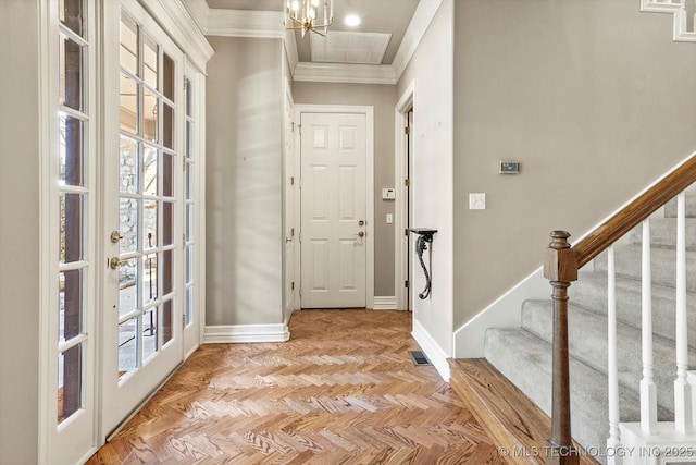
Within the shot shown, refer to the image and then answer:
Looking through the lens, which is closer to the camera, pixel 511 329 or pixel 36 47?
pixel 36 47

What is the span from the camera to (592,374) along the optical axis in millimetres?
1670

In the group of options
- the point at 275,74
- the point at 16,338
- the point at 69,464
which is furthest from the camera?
the point at 275,74

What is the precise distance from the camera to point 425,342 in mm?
2955

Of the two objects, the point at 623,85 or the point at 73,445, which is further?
the point at 623,85

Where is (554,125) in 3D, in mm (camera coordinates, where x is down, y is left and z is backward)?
(-698, -1351, -2408)

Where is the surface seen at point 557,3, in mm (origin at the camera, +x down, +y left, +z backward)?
(-1487, -1363, -2393)

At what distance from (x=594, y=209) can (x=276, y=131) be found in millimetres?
2478

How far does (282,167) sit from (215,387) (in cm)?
180

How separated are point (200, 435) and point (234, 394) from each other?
1.38 feet

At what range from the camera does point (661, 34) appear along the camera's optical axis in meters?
2.45

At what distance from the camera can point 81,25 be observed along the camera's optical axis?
1.62m

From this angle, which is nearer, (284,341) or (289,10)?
(289,10)

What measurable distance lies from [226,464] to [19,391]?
0.84 m

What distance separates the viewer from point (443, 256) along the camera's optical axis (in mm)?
2584

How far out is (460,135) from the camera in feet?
7.78

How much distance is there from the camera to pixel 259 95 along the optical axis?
3168mm

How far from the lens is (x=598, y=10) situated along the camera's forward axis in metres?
2.41

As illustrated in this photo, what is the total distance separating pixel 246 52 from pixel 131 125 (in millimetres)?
1522

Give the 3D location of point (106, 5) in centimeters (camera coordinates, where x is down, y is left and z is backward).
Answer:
(-108, 115, -175)

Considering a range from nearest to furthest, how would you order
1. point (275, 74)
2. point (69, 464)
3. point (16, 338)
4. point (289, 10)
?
point (16, 338)
point (69, 464)
point (289, 10)
point (275, 74)

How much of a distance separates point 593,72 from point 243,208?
2756mm

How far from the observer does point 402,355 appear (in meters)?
2.88
